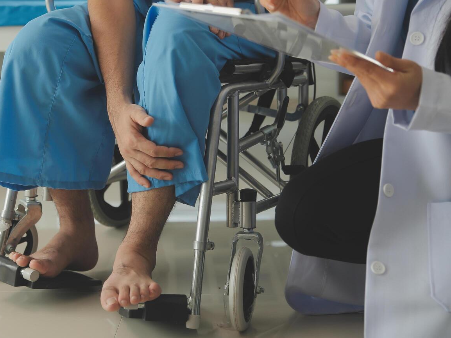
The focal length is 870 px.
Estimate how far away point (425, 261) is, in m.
1.43
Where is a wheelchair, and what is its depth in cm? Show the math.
Pixel: (238, 201)
Edges: (8, 284), (330, 97)
Apparent span = √((330 - 8)² + (284 - 97)²) = 372 px
Actual span ≈ 78.9 cm
Distance = focal length · actual span / apparent span = 870 · 78.9 / 372 = 184.5 cm
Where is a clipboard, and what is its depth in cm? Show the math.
Pixel: (267, 31)
Edges: (155, 4), (393, 71)
Apparent span = √((393 - 155)² + (71 - 4)²) = 247 px
Actual span ≈ 36.3 cm
Distance = focal length · actual span / apparent span = 870 · 36.3 / 247 = 127.9 cm
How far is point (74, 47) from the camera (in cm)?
182.6
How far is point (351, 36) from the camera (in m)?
1.57
